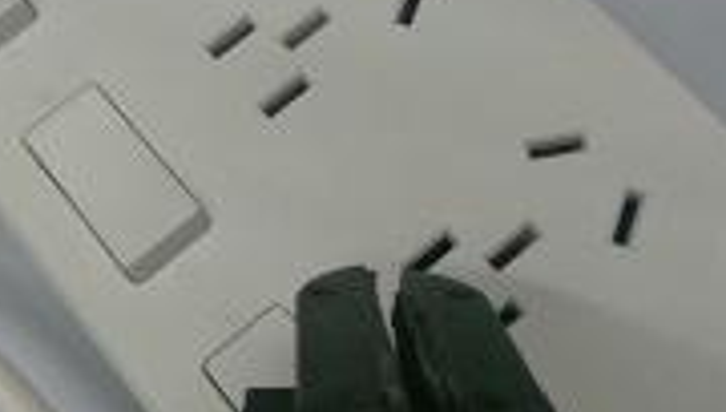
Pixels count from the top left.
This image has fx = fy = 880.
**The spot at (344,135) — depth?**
4.9 inches

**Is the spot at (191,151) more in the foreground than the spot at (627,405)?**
No

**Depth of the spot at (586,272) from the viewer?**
4.4 inches

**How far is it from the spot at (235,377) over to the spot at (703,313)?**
2.2 inches

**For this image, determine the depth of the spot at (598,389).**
3.7 inches

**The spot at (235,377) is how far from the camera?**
4.3 inches

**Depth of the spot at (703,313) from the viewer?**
3.8 inches

